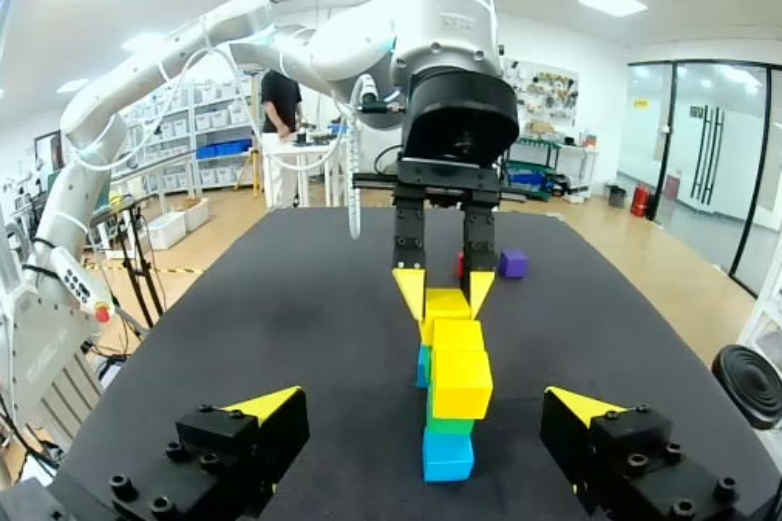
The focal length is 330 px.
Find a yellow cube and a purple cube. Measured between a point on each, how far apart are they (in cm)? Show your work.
Yellow cube: at (459, 370), depth ≈ 17.5 cm
Purple cube: at (513, 258), depth ≈ 45.1 cm
Gap in the image plane ≈ 12.3 cm
Depth gap = 45.1 - 17.5 = 27.6 cm
Total distance = √(gap in the image plane² + depth gap²) = √(12.3² + 27.6²) = 30.2 cm
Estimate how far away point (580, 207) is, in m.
3.85
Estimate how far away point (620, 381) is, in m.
0.28
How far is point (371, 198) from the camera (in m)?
3.57
